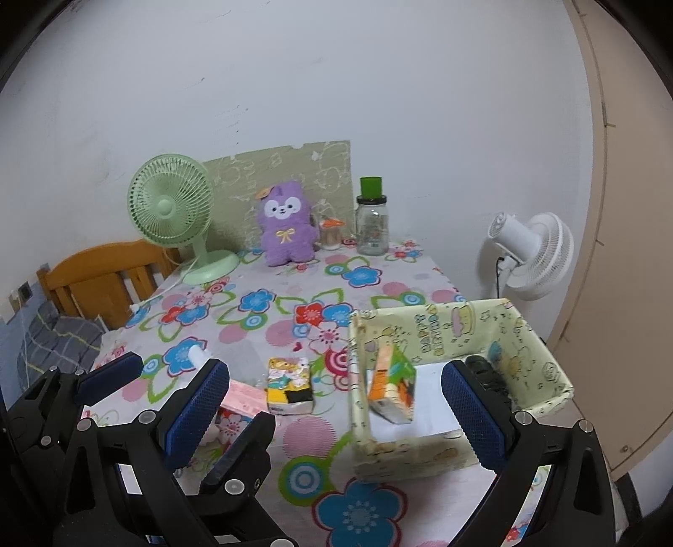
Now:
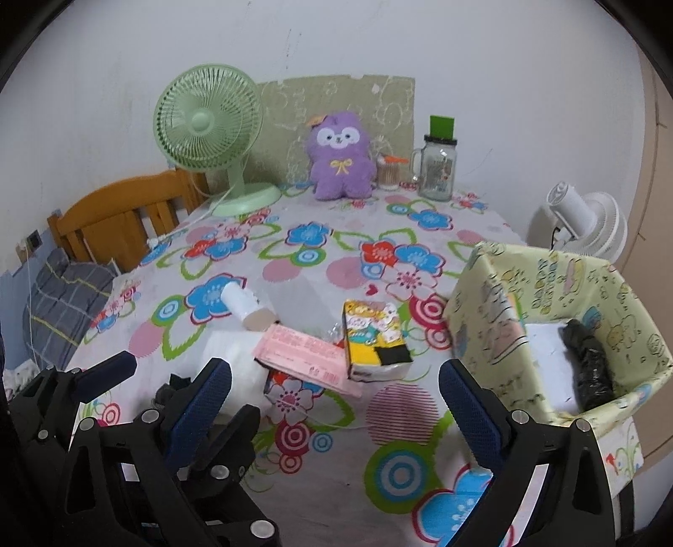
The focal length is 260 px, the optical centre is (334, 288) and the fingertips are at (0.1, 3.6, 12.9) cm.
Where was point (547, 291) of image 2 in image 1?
[435, 337]
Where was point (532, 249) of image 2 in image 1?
[406, 308]
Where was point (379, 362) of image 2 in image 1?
[286, 401]
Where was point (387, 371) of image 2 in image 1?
[294, 407]
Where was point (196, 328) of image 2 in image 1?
[171, 380]
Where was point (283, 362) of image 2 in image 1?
[226, 402]
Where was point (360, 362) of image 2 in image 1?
[273, 401]
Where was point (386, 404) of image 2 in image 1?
[298, 430]
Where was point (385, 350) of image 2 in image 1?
[292, 392]
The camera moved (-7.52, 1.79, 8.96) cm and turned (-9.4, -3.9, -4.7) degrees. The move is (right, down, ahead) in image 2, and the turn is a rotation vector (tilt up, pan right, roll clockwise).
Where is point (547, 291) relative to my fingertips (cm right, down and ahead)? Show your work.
Same point in image 1: (435, 337)
Lens distortion: too large to triangulate
Depth: about 18.9 cm
Right of the camera: about 20.7 cm
Down from the camera: about 0.3 cm
From the fingertips = (right, down, depth) - fingertips = (20.7, 0.3, 18.9) - (0.1, 3.6, 12.9) = (20.6, -3.3, 6.0) cm
If I closed now, would that point be between the fingertips? no
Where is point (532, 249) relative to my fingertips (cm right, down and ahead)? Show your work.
Same point in image 1: (406, 308)
Lens distortion: too large to triangulate
Depth: about 17.4 cm
Right of the camera: about 17.0 cm
Down from the camera: about -3.3 cm
From the fingertips = (right, down, depth) - fingertips = (17.0, -3.3, 17.4) - (0.1, 3.6, 12.9) = (16.9, -6.9, 4.5) cm
If I closed now, would that point be between the fingertips? no
